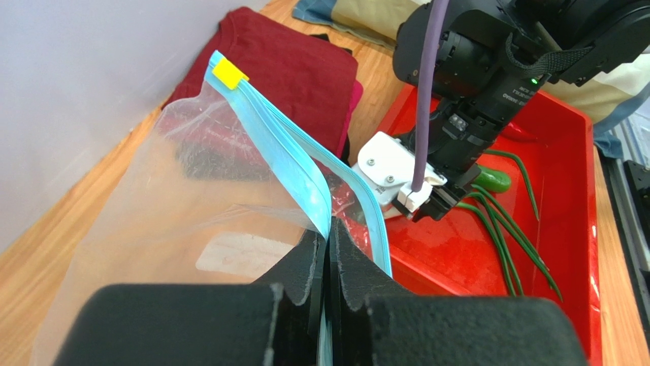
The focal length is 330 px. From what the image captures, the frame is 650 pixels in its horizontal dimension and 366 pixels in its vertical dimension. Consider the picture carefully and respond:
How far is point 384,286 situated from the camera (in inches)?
3.08

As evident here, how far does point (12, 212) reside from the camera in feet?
0.95

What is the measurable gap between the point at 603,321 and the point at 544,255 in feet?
0.34

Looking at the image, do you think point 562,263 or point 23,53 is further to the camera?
point 562,263

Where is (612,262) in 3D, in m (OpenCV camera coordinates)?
(0.422, 0.114, 0.486)

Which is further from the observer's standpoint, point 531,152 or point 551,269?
point 531,152

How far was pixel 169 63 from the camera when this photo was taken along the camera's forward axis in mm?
418

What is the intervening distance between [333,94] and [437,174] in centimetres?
22.8

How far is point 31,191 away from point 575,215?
624 millimetres

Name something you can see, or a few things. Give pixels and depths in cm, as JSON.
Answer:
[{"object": "blue zipper", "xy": [305, 164], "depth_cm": 12.5}]

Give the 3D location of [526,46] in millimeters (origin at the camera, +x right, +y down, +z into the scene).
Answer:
(128, -91, 213)

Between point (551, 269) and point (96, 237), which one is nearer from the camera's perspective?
point (96, 237)

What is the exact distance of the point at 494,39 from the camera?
0.21 meters

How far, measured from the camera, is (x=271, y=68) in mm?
461

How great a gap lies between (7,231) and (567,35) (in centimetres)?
47.1

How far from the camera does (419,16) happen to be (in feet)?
0.75

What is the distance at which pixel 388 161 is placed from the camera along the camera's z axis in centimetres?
25.3

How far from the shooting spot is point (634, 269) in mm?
493
